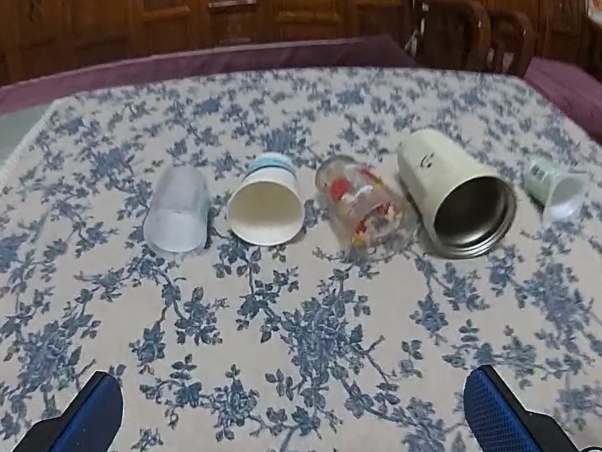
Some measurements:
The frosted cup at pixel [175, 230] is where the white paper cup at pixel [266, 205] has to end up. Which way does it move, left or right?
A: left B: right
A: left
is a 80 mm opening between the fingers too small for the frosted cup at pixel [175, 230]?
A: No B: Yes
A: No
